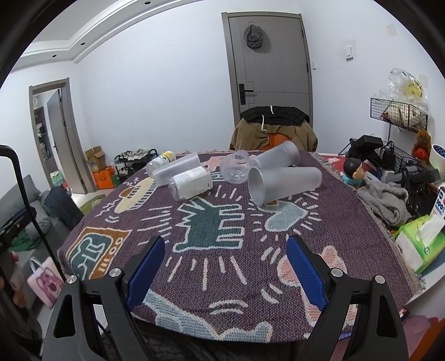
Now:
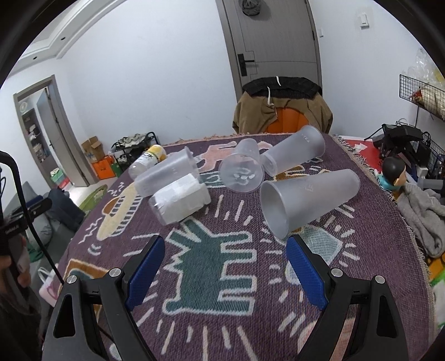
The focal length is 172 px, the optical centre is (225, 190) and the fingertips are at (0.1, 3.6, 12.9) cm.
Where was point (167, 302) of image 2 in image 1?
[176, 245]
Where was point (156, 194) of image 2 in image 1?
[174, 176]
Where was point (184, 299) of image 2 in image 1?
[191, 241]
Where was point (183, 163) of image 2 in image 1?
[195, 160]
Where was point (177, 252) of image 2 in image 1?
[186, 216]
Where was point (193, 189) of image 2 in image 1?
[202, 174]
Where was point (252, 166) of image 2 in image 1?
[244, 169]
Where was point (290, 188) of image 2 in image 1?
[267, 170]
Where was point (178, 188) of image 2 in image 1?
[191, 173]
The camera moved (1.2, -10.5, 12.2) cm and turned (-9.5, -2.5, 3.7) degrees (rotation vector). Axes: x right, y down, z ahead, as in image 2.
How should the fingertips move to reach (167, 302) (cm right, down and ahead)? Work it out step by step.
In image 1: (176, 245)
Lens distortion: too large to triangulate
Depth by eye ≈ 19.9 cm
Right of the camera ≈ -8.4 cm
Down from the camera ≈ 16.2 cm
Offset = (right, down, depth) - fingertips = (-8.4, 16.2, 19.9) - (0.1, 3.6, 12.9) = (-8.5, 12.6, 7.0) cm
If I closed now, would that point be between the fingertips? no
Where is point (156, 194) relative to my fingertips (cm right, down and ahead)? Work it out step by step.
In image 1: (174, 176)
Lens distortion: small
Without the rotation = (174, 176) rotated by (9.5, 2.5, -3.7) degrees = (179, 150)
Disparity in y = 150 - 194 = -44 px
Pixels from centre = 150 - 190 = -40 px
Depth = (focal length × move down - pixels from centre × move ahead) / disparity = (172 × (-10.5) - (-40) × 12.2) / (-44) = (-1806 - (-488)) / (-44) = -1318 / (-44) = 30.0 cm
Right of the camera ≈ -12.7 cm
Down from the camera ≈ 0.7 cm
Offset = (right, down, depth) - fingertips = (-12.7, 0.7, 30.0) - (0.1, 3.6, 12.9) = (-12.8, -2.9, 17.1) cm
If I closed now, would that point be between the fingertips? no
